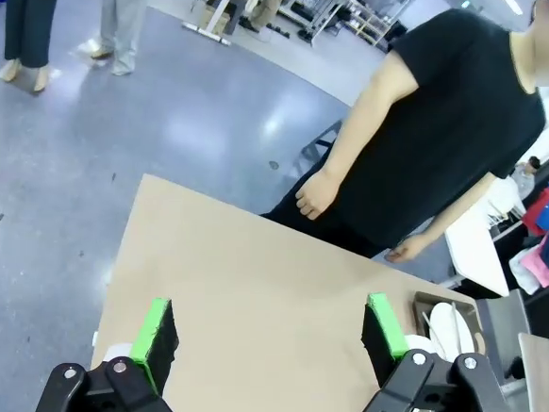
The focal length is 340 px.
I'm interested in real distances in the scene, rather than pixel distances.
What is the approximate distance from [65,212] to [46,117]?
0.59m

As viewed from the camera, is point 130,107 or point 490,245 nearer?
point 490,245

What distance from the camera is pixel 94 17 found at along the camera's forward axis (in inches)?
82.15

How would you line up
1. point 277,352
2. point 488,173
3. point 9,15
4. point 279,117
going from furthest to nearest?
point 279,117
point 9,15
point 488,173
point 277,352

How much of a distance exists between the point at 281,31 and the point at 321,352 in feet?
12.92

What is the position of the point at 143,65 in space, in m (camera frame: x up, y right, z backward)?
(0.949, -0.872, -2.055)

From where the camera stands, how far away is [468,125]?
616mm

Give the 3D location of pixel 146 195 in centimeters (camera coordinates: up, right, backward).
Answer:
(1.9, -23.0, -58.8)

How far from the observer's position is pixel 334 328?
2.159 feet

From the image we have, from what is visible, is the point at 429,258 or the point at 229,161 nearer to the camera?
the point at 229,161

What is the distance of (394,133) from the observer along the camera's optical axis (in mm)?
707

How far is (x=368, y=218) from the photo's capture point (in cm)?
84.2

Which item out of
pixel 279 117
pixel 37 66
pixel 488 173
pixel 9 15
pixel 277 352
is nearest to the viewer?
pixel 277 352

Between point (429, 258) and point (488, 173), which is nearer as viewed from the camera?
point (488, 173)

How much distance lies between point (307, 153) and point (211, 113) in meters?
0.73

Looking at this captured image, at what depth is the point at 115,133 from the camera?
162.7 cm

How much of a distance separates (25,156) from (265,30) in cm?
302.5

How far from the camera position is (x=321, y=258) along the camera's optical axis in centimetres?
74.9

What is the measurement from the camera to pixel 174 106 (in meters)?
1.99

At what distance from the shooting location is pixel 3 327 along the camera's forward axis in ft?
2.87

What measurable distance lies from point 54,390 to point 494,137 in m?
0.79

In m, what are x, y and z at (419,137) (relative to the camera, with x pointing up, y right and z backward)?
(0.147, 0.308, -0.675)

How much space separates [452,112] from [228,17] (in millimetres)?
2771
